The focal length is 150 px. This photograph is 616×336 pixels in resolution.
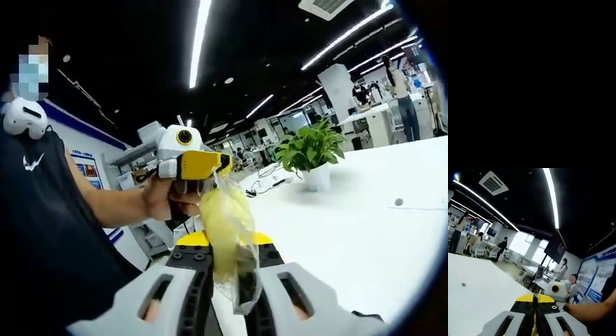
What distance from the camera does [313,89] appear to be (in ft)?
14.704

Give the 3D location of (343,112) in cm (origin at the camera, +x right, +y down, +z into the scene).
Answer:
(402.5, -180.6, 352.8)

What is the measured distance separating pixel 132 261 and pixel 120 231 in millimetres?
470

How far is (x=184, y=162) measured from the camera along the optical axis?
135 mm

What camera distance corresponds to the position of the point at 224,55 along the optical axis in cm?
214.9

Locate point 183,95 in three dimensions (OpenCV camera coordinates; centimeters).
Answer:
(-94.0, -158.7, 293.7)

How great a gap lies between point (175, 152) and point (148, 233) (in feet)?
8.506

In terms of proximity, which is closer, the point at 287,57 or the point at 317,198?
the point at 317,198

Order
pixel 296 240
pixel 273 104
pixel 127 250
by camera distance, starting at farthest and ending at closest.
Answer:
1. pixel 273 104
2. pixel 127 250
3. pixel 296 240

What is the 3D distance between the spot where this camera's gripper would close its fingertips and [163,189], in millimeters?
144

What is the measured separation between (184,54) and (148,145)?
1569mm

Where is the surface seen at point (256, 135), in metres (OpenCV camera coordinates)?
(1.257, -1.237, 5.712)

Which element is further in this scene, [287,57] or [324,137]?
[287,57]

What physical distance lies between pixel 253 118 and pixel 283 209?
5.549 m

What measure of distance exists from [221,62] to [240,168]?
423.9cm

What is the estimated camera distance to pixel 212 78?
8.995 feet

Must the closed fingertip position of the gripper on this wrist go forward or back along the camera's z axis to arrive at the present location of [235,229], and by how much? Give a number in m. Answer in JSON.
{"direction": "back", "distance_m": 0.047}

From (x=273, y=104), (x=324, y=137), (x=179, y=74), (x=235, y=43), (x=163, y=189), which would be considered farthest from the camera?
(x=273, y=104)

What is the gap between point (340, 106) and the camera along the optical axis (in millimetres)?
3580

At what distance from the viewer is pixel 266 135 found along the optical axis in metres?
5.580

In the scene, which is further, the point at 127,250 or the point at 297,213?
the point at 127,250

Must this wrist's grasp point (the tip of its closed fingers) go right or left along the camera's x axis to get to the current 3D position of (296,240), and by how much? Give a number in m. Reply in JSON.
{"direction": "right", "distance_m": 0.226}

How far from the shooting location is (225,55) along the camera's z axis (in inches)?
85.06

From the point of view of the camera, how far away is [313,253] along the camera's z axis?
1.007 ft

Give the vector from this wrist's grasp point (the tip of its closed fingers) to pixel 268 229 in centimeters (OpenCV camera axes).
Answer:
(16.9, 21.2, 42.5)

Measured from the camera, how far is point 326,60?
2926mm

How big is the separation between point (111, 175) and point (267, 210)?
246.7cm
